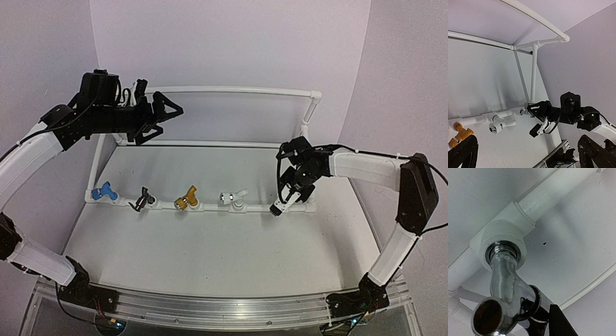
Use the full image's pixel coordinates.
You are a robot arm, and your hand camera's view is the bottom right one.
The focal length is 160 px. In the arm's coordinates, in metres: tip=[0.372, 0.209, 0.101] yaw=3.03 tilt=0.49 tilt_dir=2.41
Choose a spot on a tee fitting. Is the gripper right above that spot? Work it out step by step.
Tee fitting: at (500, 236)
Spot straight below the gripper: (530, 310)
Gap right in the picture ≈ 0.000 m
Gap up in the picture ≈ 0.021 m
Picture right, in the arm's axes = (cos(yaw), sin(yaw)) = (cos(3.03), sin(3.03)) = (-0.994, 0.111)
Picture up, in the arm's axes = (-sin(yaw), cos(yaw)) = (-0.111, -0.994)
Move = gap right × picture right + gap up × picture up = 0.000 × (-0.994, 0.111) + 0.021 × (-0.111, -0.994) = (-0.002, -0.021) m
New position = tip + move = (0.372, 0.209) + (-0.002, -0.021) = (0.370, 0.188) m
Distance to move = √((-0.002)² + (-0.021)²) = 0.021 m
Lined up (within 0.02 m)? 0.021 ≥ 0.02, so no
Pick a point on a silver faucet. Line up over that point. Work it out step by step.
Silver faucet: at (500, 291)
Spot straight below the gripper: (530, 310)
Gap right in the picture ≈ -0.014 m
Gap up in the picture ≈ 0.023 m
Picture right, in the arm's axes = (cos(yaw), sin(yaw)) = (cos(3.03), sin(3.03)) = (-0.994, 0.111)
Picture up, in the arm's axes = (-sin(yaw), cos(yaw)) = (-0.111, -0.994)
Move = gap right × picture right + gap up × picture up = -0.014 × (-0.994, 0.111) + 0.023 × (-0.111, -0.994) = (0.011, -0.024) m
New position = tip + move = (0.372, 0.209) + (0.011, -0.024) = (0.383, 0.185) m
Distance to move = √(0.011² + (-0.024)²) = 0.026 m
Lined up to begin with (within 0.02 m)? 0.026 ≥ 0.02, so no
